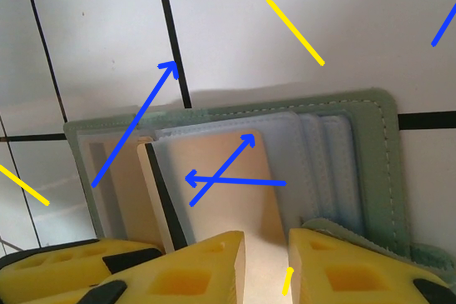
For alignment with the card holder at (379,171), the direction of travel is right.
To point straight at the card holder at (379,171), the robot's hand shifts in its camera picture up.
